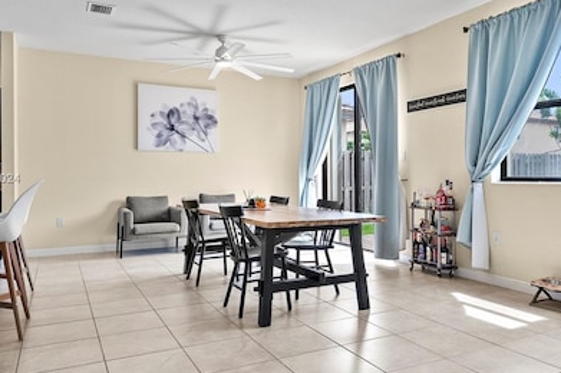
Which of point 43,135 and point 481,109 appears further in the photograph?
point 43,135

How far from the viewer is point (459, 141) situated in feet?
15.8

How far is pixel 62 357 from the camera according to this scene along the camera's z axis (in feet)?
9.10

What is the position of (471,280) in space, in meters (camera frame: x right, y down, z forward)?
(1.90, 0.93, 4.63)

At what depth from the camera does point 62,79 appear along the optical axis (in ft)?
21.4

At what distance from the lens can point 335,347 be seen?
2.87m

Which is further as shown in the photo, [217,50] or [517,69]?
[217,50]

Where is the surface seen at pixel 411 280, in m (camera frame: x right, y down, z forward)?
(1.31, 0.94, 4.69)

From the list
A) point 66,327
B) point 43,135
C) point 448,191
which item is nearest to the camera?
point 66,327

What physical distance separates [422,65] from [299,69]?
2.57 metres

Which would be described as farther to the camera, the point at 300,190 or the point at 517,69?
the point at 300,190

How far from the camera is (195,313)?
362cm

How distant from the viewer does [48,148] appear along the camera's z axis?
6.46m

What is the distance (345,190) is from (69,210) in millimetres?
3991

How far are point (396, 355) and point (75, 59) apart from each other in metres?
5.90

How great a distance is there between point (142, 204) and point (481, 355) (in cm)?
509

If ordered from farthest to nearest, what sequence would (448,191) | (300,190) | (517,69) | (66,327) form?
(300,190), (448,191), (517,69), (66,327)

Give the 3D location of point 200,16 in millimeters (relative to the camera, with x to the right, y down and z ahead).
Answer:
(-838, -1784, 4937)

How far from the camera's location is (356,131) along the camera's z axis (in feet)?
22.7

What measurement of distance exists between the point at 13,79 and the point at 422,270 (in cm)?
529

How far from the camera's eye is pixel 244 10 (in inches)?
188

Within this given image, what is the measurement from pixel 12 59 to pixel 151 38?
66.3 inches

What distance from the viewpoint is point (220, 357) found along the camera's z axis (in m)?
2.73
